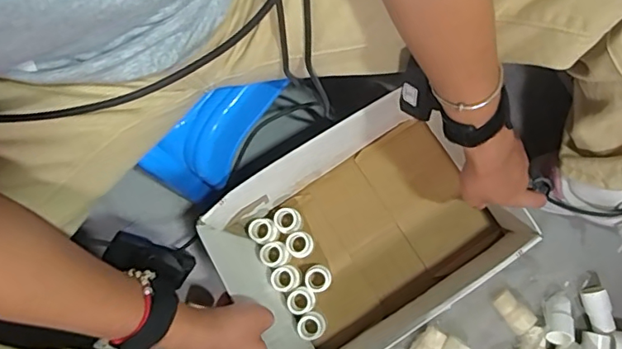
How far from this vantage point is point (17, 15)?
0.803 feet

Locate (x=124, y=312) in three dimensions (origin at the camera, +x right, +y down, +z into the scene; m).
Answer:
(-0.132, 0.099, 0.395)

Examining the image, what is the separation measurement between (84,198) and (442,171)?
411 mm

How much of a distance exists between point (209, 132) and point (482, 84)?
30.0 cm

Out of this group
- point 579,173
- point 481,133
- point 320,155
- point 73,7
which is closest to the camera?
point 73,7

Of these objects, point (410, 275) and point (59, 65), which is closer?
point (59, 65)

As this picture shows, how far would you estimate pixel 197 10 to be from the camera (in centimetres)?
35.0

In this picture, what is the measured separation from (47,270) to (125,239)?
0.329 ft

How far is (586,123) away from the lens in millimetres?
466

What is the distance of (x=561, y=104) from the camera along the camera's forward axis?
28.09 inches

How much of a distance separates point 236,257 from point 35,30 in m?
0.386

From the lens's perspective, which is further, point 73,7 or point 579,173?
point 579,173

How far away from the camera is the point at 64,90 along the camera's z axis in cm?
39.6

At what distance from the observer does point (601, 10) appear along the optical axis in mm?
317

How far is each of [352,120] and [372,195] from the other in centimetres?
13.3

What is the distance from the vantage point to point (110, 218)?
713mm

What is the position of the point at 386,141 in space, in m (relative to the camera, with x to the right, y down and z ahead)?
(0.099, -0.043, 0.668)

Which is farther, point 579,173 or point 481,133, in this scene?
point 579,173

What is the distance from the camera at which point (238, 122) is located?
1.880ft

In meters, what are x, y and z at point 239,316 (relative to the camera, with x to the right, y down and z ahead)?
(-0.063, 0.127, 0.483)

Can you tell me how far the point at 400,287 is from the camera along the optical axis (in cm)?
64.8

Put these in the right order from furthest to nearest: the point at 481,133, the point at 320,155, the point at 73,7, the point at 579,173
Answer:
the point at 320,155
the point at 579,173
the point at 481,133
the point at 73,7

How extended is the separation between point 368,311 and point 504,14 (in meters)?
0.410
